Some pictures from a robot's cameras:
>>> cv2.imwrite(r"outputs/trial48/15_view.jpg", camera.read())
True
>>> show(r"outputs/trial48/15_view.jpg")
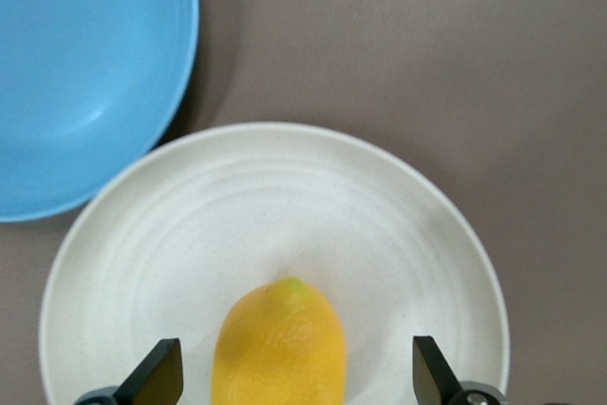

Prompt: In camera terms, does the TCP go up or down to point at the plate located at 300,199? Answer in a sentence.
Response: For pointing at the plate located at 300,199, the required shift in the wrist image is up.

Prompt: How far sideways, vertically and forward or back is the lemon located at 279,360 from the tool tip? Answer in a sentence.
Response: From the current fingertip position, the lemon located at 279,360 is reached by moving 0.7 cm to the left, 0.6 cm down and 0.3 cm back.

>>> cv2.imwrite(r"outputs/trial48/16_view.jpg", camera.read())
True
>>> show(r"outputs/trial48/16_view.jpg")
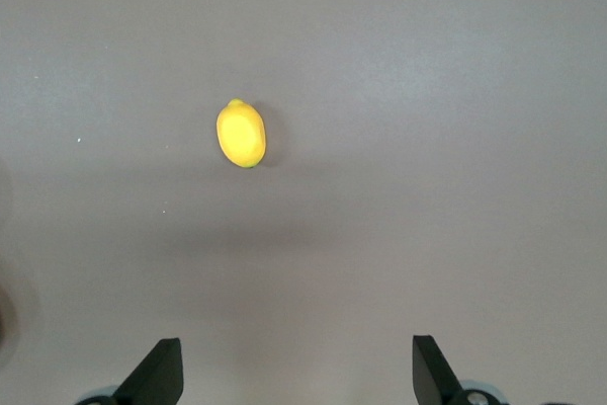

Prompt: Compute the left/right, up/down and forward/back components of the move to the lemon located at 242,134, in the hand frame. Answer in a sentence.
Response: To touch the lemon located at 242,134, the robot must shift its gripper 9.0 cm to the left, 10.5 cm up and 35.3 cm forward.

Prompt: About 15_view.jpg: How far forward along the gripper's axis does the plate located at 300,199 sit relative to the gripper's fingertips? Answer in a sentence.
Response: Looking down the gripper's axis, the fingertips are behind the plate located at 300,199 by 4.1 cm.

